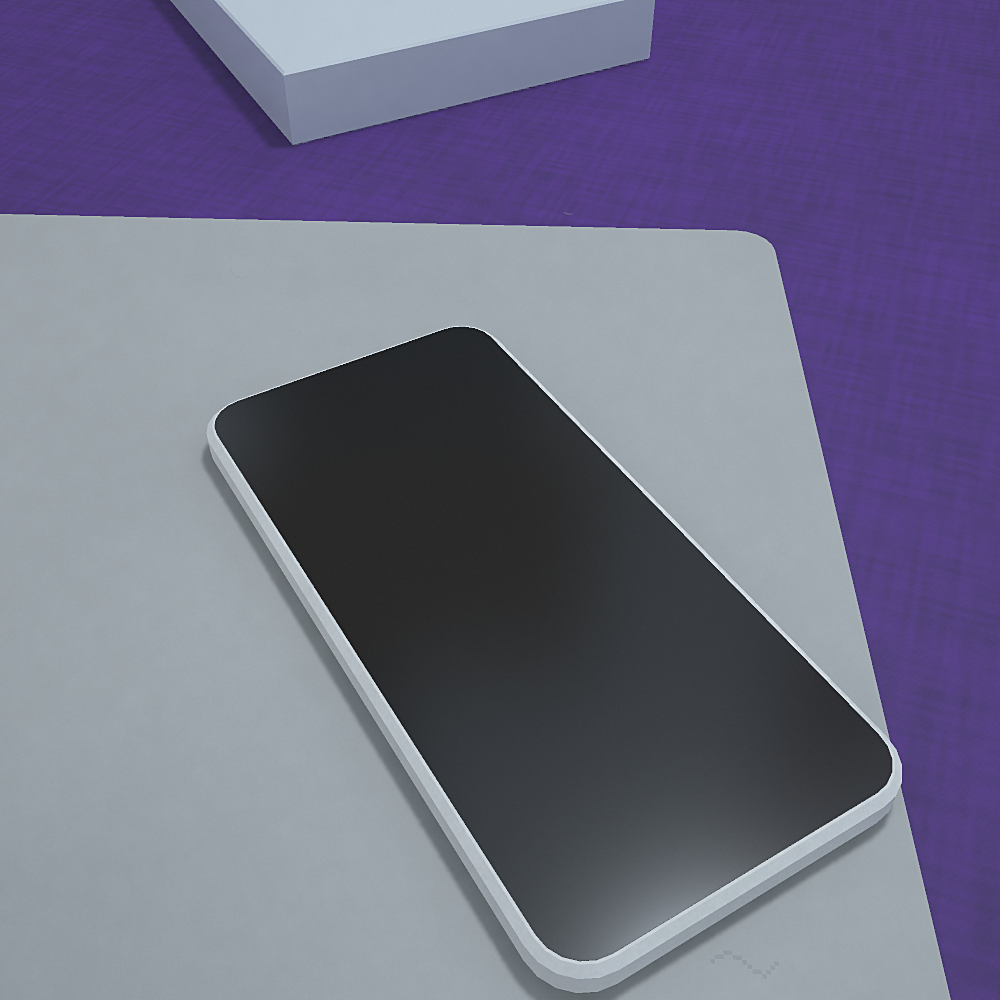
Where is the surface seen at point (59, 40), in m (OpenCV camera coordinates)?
(-0.159, -0.166, 0.422)

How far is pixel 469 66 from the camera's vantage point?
0.378 meters

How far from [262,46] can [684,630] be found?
245mm

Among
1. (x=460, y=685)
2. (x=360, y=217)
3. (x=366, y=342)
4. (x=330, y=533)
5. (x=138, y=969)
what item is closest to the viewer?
(x=138, y=969)

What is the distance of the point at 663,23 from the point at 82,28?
8.44 inches

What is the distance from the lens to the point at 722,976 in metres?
0.180

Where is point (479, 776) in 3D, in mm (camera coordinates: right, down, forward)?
(-3, 46, 195)

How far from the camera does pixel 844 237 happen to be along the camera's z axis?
12.97 inches

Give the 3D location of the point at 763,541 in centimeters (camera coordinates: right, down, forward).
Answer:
(5.5, 0.9, 24.5)

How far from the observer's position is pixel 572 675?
0.210 meters

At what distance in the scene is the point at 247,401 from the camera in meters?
0.264

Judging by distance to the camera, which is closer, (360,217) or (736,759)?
(736,759)

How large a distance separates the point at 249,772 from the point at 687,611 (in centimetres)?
8.5

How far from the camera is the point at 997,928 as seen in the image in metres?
0.185

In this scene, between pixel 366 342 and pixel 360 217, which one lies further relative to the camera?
pixel 360 217

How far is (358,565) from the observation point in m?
0.229

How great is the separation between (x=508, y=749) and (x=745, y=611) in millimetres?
54

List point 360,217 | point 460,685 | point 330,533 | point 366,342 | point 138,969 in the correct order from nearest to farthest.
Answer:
point 138,969, point 460,685, point 330,533, point 366,342, point 360,217

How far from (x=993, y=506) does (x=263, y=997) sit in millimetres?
178

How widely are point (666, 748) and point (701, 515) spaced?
0.217ft

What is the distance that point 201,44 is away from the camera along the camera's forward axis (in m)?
0.420

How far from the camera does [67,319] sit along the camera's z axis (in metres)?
0.300

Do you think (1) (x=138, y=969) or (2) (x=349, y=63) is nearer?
(1) (x=138, y=969)
